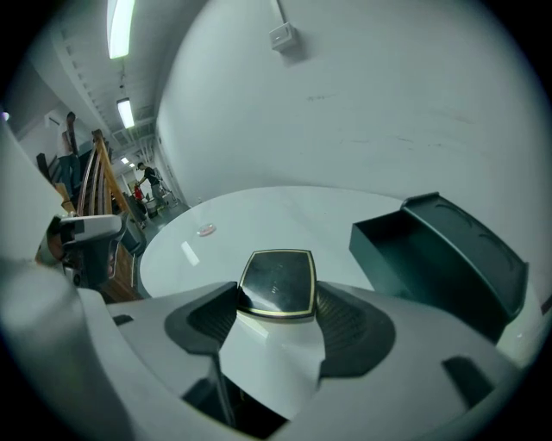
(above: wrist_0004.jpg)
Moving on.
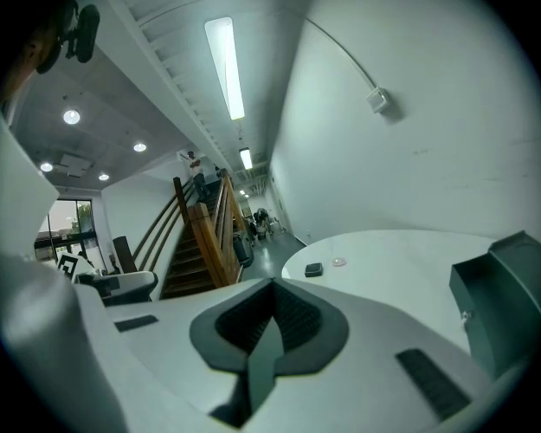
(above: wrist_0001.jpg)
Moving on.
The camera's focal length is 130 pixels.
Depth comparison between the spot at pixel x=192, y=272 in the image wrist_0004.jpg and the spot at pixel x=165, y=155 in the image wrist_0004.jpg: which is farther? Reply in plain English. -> Between the spot at pixel x=165, y=155 in the image wrist_0004.jpg and the spot at pixel x=192, y=272 in the image wrist_0004.jpg, the one that lies farther from the camera is the spot at pixel x=165, y=155 in the image wrist_0004.jpg.
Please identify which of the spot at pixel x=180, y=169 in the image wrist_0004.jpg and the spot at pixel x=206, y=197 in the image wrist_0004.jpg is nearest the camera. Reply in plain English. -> The spot at pixel x=180, y=169 in the image wrist_0004.jpg and the spot at pixel x=206, y=197 in the image wrist_0004.jpg differ in depth, and the closer of them is the spot at pixel x=206, y=197 in the image wrist_0004.jpg.
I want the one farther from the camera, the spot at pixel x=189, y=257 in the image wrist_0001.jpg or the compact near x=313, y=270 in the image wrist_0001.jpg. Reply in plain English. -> Seen from the camera, of the spot at pixel x=189, y=257 in the image wrist_0001.jpg and the compact near x=313, y=270 in the image wrist_0001.jpg the further one is the spot at pixel x=189, y=257 in the image wrist_0001.jpg.
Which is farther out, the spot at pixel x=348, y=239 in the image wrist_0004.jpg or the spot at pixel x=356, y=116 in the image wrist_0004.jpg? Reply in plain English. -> Comparing the spot at pixel x=356, y=116 in the image wrist_0004.jpg and the spot at pixel x=348, y=239 in the image wrist_0004.jpg, the more distant object is the spot at pixel x=356, y=116 in the image wrist_0004.jpg.
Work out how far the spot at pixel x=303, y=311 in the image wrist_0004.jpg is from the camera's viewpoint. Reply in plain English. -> The spot at pixel x=303, y=311 in the image wrist_0004.jpg is at a depth of 76 mm.
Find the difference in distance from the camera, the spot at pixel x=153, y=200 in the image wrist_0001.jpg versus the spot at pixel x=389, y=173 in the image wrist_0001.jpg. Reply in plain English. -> The camera's distance to the spot at pixel x=153, y=200 in the image wrist_0001.jpg is greater than its distance to the spot at pixel x=389, y=173 in the image wrist_0001.jpg by 1746 mm.
